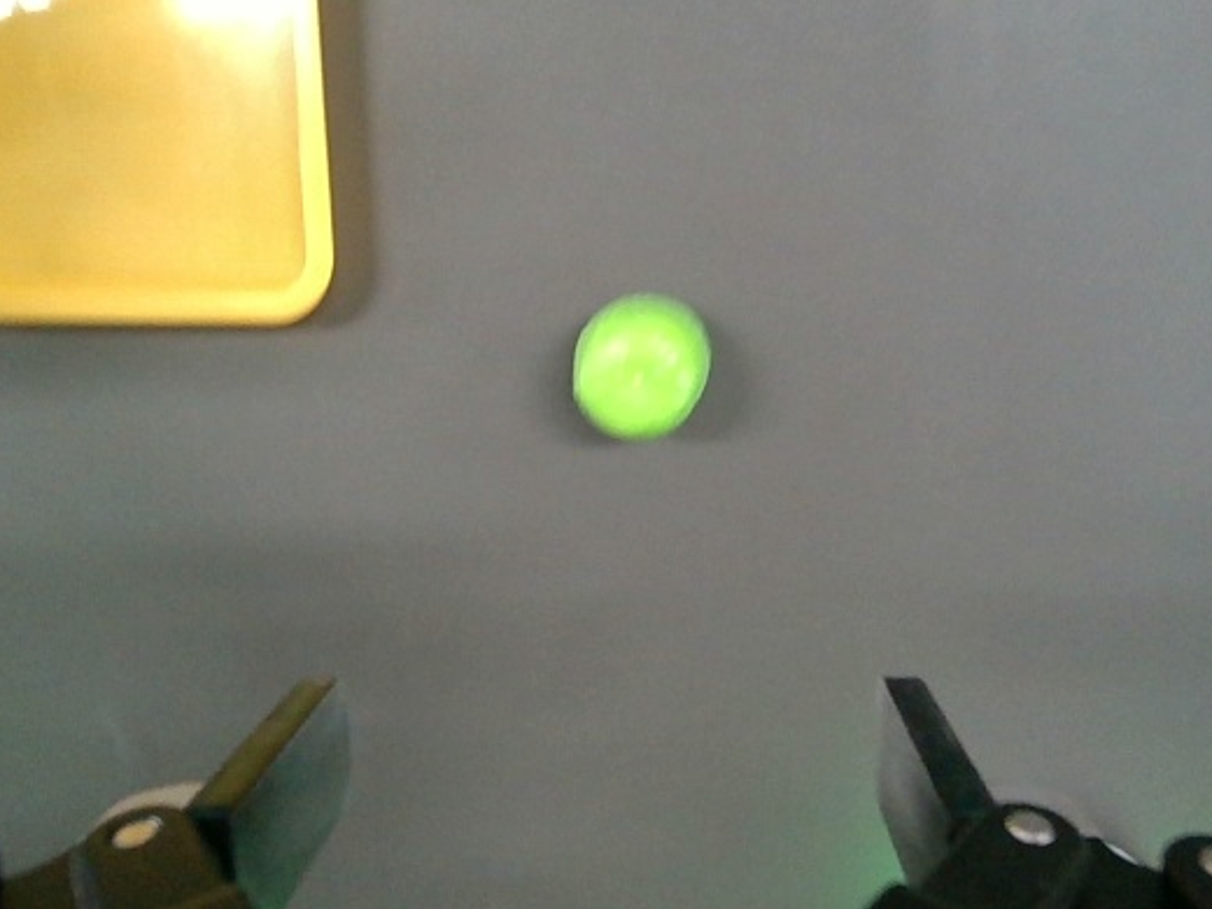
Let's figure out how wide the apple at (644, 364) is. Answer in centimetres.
About 7.2 cm.

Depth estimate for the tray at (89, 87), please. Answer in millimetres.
About 495 mm.

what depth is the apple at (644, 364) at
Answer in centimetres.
About 45.6 cm.

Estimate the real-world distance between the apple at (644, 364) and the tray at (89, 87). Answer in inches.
About 13.7 in.

